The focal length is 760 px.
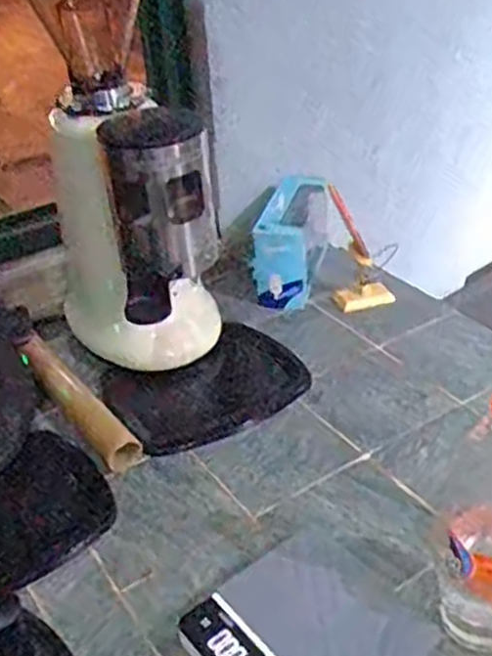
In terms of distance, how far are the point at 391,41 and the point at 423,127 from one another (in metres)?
0.195

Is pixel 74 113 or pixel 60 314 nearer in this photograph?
pixel 74 113

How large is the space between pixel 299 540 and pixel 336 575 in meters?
0.056

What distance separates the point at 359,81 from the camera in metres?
1.351

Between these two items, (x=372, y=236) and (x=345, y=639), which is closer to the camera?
(x=345, y=639)

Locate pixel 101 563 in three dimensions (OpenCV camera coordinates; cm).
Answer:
(-14.4, 23.4, 76.1)

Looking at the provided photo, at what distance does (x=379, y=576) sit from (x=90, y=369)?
19.02 inches

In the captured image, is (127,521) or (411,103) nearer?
(127,521)

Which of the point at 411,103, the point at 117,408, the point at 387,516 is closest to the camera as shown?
the point at 387,516

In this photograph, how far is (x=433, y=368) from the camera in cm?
100.2

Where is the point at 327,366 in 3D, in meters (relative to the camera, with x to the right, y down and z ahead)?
(0.109, 0.051, 1.021)

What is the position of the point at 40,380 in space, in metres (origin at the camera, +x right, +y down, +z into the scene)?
(-0.260, 0.067, 0.963)

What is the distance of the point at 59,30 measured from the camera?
3.042 feet

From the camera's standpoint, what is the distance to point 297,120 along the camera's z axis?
1.334m

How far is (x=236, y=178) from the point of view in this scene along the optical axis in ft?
4.289

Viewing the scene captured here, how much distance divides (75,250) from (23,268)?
0.088 metres

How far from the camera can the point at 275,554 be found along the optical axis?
0.722 m

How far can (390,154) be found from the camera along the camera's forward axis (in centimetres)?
146.7

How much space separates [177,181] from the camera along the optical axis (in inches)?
33.62

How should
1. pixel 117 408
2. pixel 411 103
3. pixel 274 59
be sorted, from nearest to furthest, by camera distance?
pixel 117 408 < pixel 274 59 < pixel 411 103

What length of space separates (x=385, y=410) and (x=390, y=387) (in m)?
0.045

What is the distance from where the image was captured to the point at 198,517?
79.4 cm

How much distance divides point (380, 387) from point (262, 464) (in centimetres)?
19.8
